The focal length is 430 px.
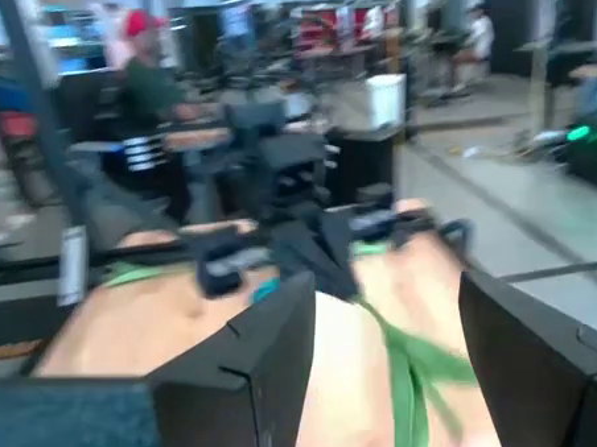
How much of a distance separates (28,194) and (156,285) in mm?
3019

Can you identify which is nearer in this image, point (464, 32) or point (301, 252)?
point (301, 252)

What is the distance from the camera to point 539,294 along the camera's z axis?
195.1cm

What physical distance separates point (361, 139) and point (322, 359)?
218.3 cm

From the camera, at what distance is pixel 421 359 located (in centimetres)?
58.8

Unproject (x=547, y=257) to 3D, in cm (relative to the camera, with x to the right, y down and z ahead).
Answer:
(137.6, 19.0, 222.1)

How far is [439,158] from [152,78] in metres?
2.694

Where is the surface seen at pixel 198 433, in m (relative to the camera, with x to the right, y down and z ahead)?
(-0.010, 0.021, 0.044)

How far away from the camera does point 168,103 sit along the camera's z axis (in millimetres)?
2174

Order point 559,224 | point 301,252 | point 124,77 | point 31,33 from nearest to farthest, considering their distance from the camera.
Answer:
point 301,252
point 31,33
point 124,77
point 559,224

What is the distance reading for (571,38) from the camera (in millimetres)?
3349

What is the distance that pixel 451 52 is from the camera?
16.673ft

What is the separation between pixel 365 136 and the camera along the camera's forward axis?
8.807 feet

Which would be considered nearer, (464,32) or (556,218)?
(556,218)

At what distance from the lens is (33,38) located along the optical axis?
0.760 meters

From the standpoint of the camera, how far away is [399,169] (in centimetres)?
377.1

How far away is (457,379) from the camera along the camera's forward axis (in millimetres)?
548

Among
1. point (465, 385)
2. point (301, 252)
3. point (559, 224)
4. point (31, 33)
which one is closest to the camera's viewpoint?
point (301, 252)

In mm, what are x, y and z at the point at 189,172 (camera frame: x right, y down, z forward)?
(-542, -261, 2220)

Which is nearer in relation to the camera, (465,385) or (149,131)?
(465,385)

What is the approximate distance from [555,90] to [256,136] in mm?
4213

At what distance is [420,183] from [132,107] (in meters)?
2.197

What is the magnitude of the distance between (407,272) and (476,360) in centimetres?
72.4
